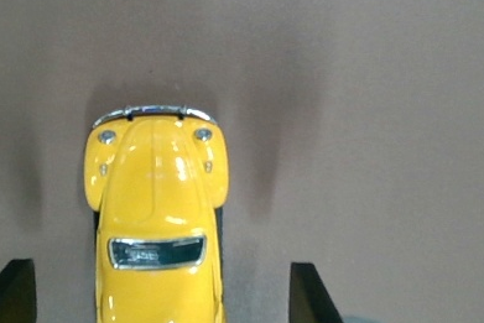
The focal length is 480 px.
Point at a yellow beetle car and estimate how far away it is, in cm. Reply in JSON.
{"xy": [155, 168], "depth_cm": 14.3}
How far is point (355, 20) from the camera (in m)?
0.165
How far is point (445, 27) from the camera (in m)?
0.168
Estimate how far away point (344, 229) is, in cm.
17.5
